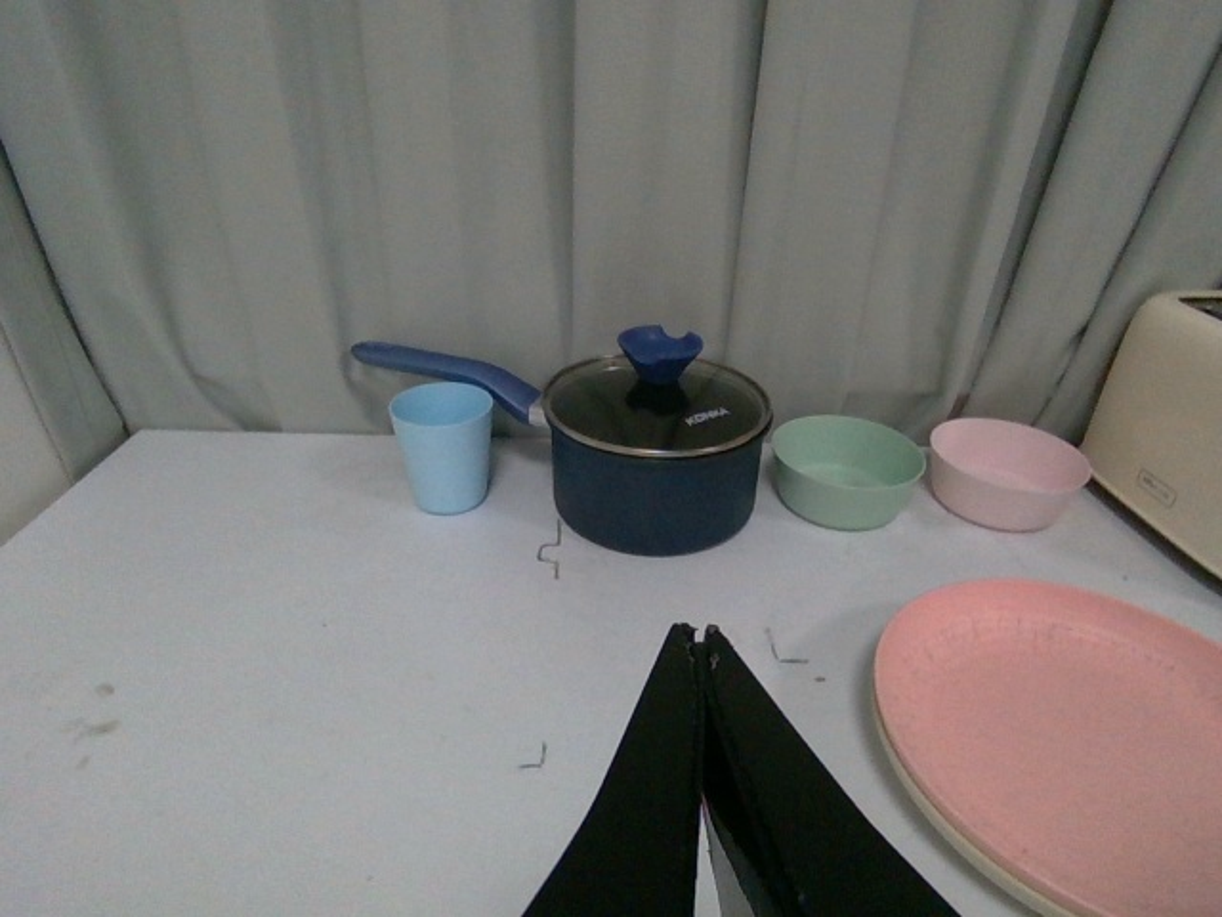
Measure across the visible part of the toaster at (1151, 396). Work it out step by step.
Actual size ≈ 17.6 cm
Edge pixels: (1151, 298), (1151, 526)
Apparent size = 526 − 298 = 228 px
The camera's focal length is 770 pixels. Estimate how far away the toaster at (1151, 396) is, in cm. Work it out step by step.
Distance = focal length × actual size / apparent size = 770 × 17.6 / 228 = 59.4 cm
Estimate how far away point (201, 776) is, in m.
0.390
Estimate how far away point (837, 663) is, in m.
0.463
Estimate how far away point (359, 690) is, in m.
0.442
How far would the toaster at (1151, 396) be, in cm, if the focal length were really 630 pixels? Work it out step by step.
Distance = focal length × actual size / apparent size = 630 × 17.6 / 228 = 48.6 cm
